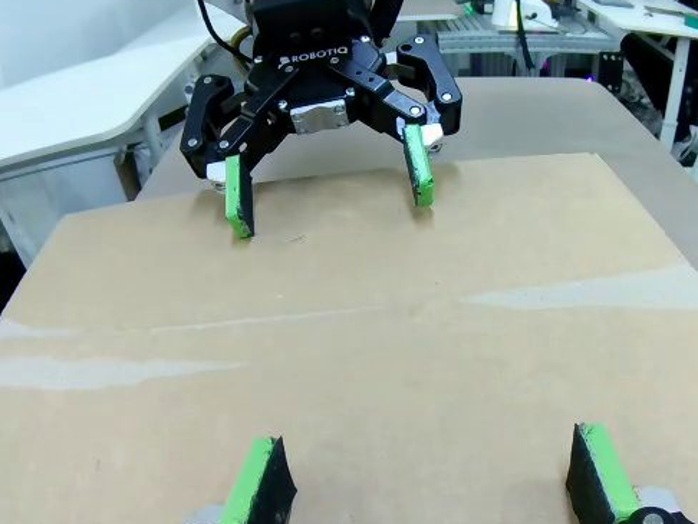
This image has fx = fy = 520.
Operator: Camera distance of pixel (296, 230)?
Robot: 25 cm.
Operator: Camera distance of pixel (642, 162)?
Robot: 49 cm.
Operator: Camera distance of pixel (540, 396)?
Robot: 16 cm.
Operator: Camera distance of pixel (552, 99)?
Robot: 64 cm.
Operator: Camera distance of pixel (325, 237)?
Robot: 24 cm.
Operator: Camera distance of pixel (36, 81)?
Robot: 125 cm.
